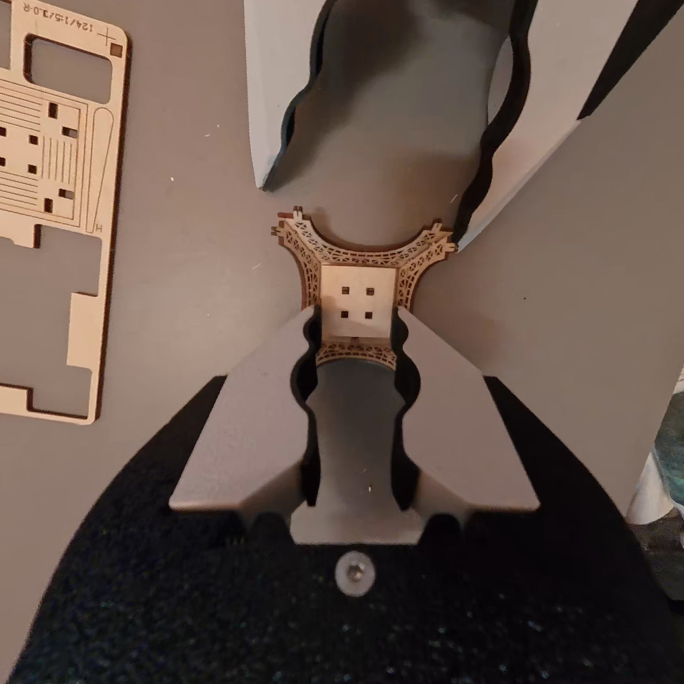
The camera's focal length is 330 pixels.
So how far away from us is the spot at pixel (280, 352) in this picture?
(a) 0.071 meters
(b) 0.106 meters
b
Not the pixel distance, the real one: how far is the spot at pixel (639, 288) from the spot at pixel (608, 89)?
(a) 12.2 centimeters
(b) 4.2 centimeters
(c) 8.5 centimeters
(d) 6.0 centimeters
a
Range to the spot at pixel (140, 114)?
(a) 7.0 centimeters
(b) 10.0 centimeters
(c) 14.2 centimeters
c
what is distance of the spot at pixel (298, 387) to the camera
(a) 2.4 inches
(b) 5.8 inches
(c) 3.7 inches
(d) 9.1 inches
c
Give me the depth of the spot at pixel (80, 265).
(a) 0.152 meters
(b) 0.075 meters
a
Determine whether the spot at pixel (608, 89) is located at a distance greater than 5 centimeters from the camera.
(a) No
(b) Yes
b
